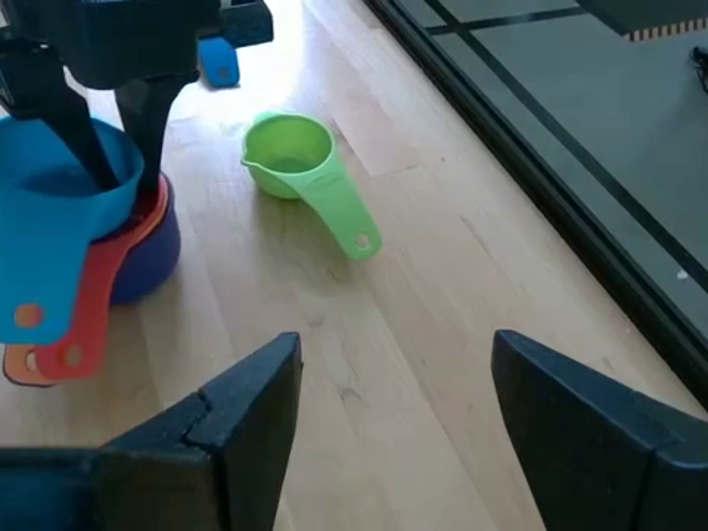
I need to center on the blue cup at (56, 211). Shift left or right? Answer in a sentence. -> With respect to the fingers, the blue cup at (56, 211) is located on the left.
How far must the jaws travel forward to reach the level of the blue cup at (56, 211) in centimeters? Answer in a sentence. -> Along the tool axis, the blue cup at (56, 211) sits beyond the tool tip by 11.7 centimetres.
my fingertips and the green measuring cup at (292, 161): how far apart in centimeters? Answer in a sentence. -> The separation between the fingertips and the green measuring cup at (292, 161) measures 28.6 centimetres.
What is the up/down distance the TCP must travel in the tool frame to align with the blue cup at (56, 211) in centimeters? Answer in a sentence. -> From the hand camera's perspective, the blue cup at (56, 211) is offset from the gripper centerline by 0.3 centimetres up.
